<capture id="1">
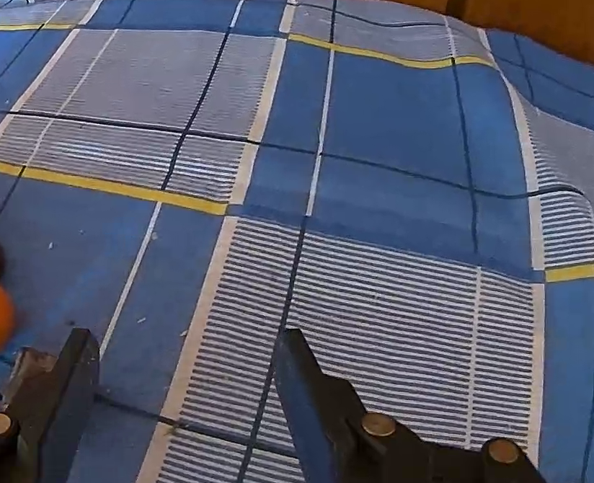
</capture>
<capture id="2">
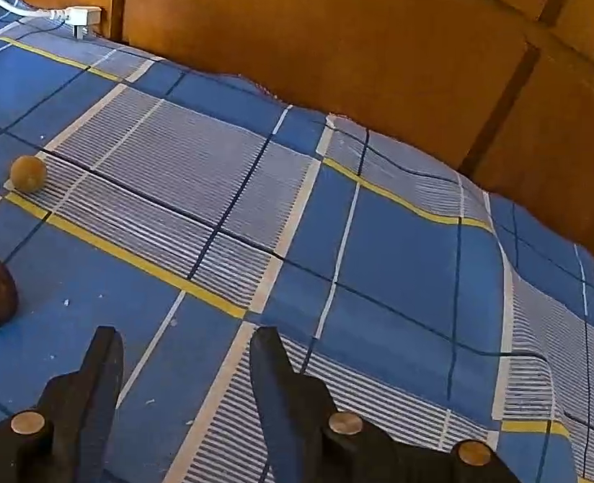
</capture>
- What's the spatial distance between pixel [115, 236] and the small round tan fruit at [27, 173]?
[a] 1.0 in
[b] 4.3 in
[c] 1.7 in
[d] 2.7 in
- d
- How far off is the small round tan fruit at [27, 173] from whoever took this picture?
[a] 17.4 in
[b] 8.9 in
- b
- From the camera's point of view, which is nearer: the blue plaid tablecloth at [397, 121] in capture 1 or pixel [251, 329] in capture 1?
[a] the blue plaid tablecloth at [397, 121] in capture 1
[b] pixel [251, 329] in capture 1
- b
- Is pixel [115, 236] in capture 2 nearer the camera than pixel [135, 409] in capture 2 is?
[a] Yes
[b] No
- b
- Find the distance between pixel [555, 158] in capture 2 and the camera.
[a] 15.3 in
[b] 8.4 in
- a
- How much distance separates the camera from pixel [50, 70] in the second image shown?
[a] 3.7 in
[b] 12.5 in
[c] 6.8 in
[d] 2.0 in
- b
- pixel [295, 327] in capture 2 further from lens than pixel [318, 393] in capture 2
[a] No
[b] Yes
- b
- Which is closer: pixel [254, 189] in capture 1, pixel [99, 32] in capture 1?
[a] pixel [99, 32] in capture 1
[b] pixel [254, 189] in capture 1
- b
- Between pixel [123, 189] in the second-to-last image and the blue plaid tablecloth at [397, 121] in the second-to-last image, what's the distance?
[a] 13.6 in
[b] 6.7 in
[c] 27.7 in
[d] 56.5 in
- b
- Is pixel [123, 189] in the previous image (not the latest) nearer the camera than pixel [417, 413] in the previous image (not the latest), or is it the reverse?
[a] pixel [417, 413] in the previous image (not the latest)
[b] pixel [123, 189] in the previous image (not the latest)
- a
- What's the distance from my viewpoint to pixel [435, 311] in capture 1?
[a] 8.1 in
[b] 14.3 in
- a
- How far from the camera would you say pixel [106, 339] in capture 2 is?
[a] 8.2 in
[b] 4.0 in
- b
